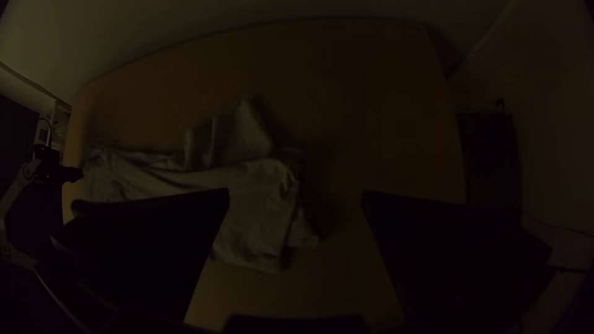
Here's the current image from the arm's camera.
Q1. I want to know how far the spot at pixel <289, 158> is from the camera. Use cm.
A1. 32.8

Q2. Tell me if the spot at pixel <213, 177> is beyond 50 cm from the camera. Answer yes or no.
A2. no

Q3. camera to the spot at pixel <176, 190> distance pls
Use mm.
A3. 319

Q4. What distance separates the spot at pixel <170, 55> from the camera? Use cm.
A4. 43.2

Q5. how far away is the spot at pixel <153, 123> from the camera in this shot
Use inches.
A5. 15.3

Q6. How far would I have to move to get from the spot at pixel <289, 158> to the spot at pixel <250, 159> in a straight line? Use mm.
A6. 65

